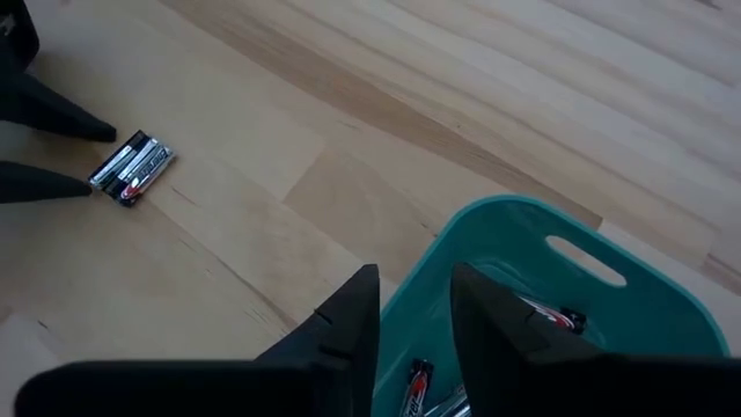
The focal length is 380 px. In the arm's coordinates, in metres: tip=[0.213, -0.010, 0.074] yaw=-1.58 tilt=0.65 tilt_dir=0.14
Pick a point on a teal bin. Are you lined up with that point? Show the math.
Teal bin: at (650, 319)
Where the gripper would land, going straight down: (412, 284)
Gap right in the image: about 0.091 m
Gap up in the image: about -0.013 m
Image right, in the arm's axes = (cos(yaw), sin(yaw)) = (cos(-1.58), sin(-1.58)) = (-0.009, -1.000)
Image up, in the arm's axes = (-sin(yaw), cos(yaw)) = (1.000, -0.009)
Move = gap right * image right + gap up * image up = 0.091 * (-0.009, -1.000) + (-0.013) * (1.000, -0.009) = (-0.014, -0.091) m
New position = tip + move = (0.213, -0.010) + (-0.014, -0.091) = (0.199, -0.101) m
Length of the move = sqrt((-0.014)^2 + (-0.091)^2) = 0.092 m
Lined up (within 0.02 m)? 0.092 >= 0.02, so no
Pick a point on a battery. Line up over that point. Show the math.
Battery: at (140, 160)
Where the gripper would land, going straight down: (412, 284)
Gap right in the image: about -0.163 m
Gap up in the image: about 0.080 m
Image right, in the arm's axes = (cos(yaw), sin(yaw)) = (cos(-1.58), sin(-1.58)) = (-0.009, -1.000)
Image up, in the arm's axes = (-sin(yaw), cos(yaw)) = (1.000, -0.009)
Move = gap right * image right + gap up * image up = -0.163 * (-0.009, -1.000) + 0.080 * (1.000, -0.009) = (0.081, 0.162) m
New position = tip + move = (0.213, -0.010) + (0.081, 0.162) = (0.294, 0.152) m
Length of the move = sqrt(0.081^2 + 0.162^2) = 0.181 m
Lined up before moving (within 0.02 m)? 0.181 >= 0.02, so no
